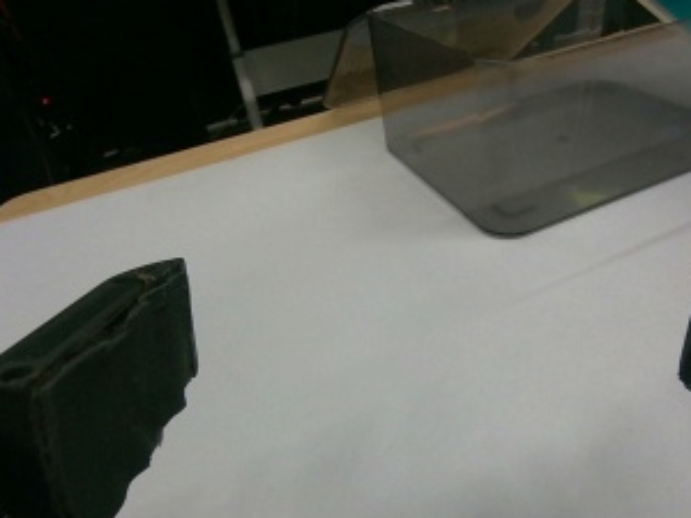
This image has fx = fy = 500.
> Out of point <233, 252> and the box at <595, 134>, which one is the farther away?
point <233, 252>
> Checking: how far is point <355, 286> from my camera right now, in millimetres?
268
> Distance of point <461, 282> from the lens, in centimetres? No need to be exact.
26
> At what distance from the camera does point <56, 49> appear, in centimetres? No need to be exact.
165
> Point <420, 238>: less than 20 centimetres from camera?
No
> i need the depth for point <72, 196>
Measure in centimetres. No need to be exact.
45
